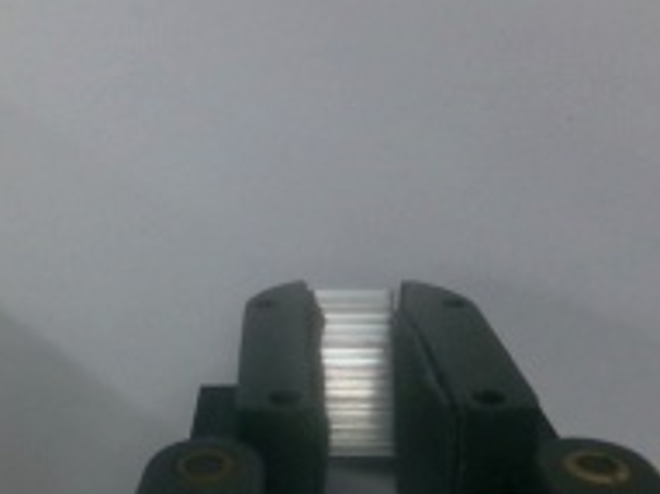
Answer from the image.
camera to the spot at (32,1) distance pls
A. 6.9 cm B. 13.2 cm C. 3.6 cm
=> B
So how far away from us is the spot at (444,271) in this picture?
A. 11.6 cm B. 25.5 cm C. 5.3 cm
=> A
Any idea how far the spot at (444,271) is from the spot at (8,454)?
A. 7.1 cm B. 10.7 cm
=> A
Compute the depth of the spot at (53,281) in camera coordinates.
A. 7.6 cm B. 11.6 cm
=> B
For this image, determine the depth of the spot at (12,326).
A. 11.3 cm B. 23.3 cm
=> A
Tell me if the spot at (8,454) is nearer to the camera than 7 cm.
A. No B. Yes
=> A
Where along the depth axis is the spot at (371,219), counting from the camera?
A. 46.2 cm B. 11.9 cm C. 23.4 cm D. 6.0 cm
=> B
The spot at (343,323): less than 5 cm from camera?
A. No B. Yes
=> A
